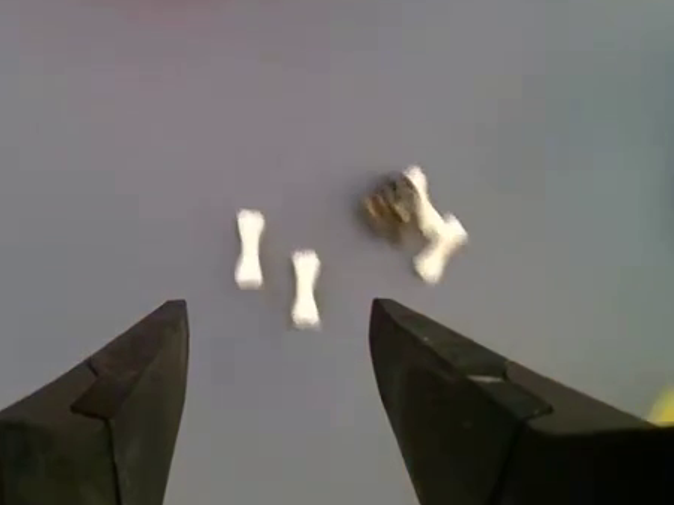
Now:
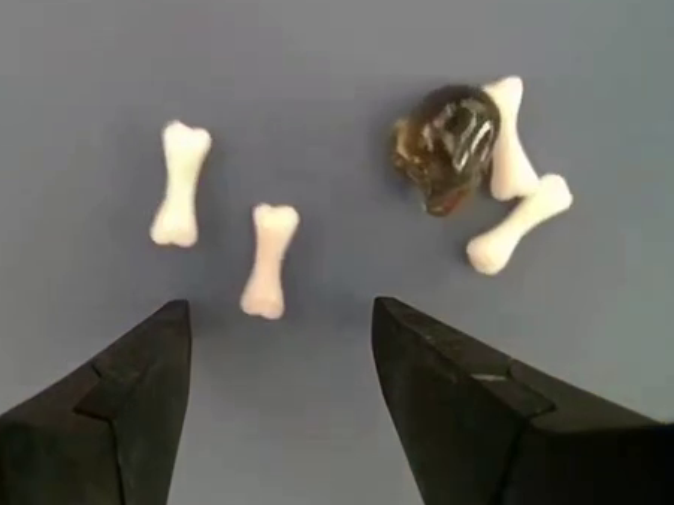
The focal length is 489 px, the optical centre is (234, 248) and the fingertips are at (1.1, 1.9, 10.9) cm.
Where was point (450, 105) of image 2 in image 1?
[391, 184]
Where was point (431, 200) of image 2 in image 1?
[391, 238]
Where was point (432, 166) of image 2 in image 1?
[389, 218]
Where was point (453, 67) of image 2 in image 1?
[386, 165]
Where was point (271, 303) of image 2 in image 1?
[311, 316]
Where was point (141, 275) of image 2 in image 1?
[231, 314]
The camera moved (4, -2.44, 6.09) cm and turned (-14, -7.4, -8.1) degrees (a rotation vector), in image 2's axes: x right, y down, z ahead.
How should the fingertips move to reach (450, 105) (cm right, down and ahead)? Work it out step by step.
Same point in image 1: (391, 184)
Lens distortion: small
With the camera's turn undone = (391, 184) rotated by (14, 7.4, 8.1) degrees = (494, 80)
Shift in x = 494 − 450 = 44 px
Pixels from centre = 494 − 234 = 260 px
Depth = (focal length × move right − pixels from centre × move ahead) / shift = (489 × 4 − 260 × 6.09) / 44 = (1956 − 1583.4) / 44 = 372.6 / 44 = 8.5 cm
Right of the camera = (x − centre x) × depth / focal length = (450 − 234) × 8.5 / 489 = 3.8 cm
Down from the camera = (y − centre y) × depth / focal length = (105 − 248) × 8.5 / 489 = -2.5 cm
From the fingertips = (right, down, depth) − fingertips = (3.8, -2.5, 8.5) − (1.1, 1.9, 10.9) = (2.7, -4.4, -2.4) cm
Would the fingertips close on that exact spot? no
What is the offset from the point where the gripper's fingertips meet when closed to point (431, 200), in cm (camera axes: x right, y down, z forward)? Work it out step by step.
Same point in image 1: (391, 238)
Lens distortion: small
With the camera's turn undone = (391, 238) rotated by (14, 7.4, 8.1) degrees = (479, 141)
Shift in y = 141 − 200 = -59 px
Pixels from centre = 141 − 248 = -107 px
Depth = (focal length × move down − pixels from centre × move ahead) / shift = (489 × (-2.44) − (-107) × 6.09) / (-59) = (-1193.16 − (-651.63)) / (-59) = -541.53 / (-59) = 9.2 cm
Right of the camera = (x − centre x) × depth / focal length = (431 − 234) × 9.2 / 489 = 3.7 cm
Down from the camera = (y − centre y) × depth / focal length = (200 − 248) × 9.2 / 489 = -0.9 cm
From the fingertips = (right, down, depth) − fingertips = (3.7, -0.9, 9.2) − (1.1, 1.9, 10.9) = (2.6, -2.8, -1.7) cm
Would the fingertips close on that exact spot? no
